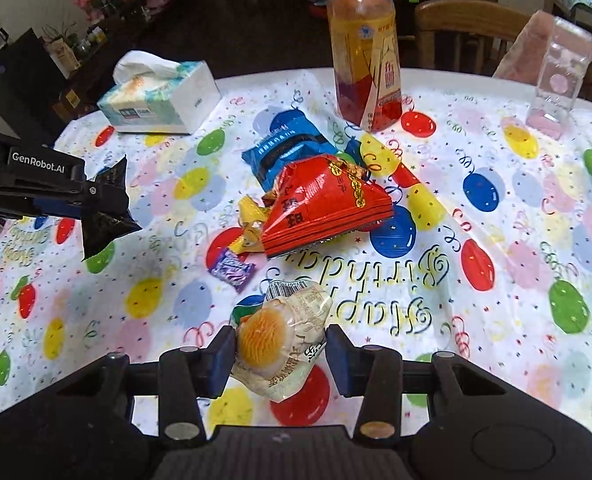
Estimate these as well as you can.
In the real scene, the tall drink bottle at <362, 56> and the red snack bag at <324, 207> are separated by one hundred fifty-one millimetres, point to point.
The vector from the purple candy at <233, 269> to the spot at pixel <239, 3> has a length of three thousand two hundred sixteen millimetres.
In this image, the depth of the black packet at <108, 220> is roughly two hundred five millimetres.
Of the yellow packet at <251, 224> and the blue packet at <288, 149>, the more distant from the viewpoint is the blue packet.
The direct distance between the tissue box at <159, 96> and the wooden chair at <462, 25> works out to five hundred eighty-four millimetres.
